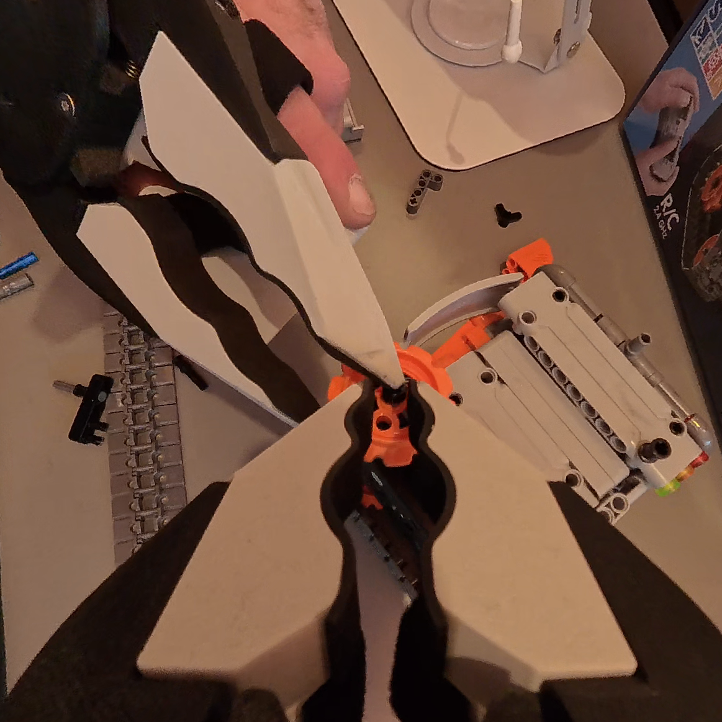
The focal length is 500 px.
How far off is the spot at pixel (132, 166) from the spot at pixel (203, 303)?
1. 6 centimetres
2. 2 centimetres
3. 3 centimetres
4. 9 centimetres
1

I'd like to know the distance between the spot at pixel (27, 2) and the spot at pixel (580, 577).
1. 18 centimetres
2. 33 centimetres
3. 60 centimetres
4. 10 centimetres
1

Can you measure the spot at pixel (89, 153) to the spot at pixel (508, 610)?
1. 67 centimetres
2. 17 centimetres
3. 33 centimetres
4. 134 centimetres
2

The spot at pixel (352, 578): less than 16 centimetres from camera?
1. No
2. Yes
2

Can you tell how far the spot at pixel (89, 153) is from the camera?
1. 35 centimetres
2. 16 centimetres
2

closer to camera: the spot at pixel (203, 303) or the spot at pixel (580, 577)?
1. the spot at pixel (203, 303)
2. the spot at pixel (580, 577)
2

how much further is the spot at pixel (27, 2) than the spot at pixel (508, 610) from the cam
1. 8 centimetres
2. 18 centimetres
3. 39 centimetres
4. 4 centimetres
1

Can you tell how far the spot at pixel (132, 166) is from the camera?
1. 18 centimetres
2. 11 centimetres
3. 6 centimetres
1

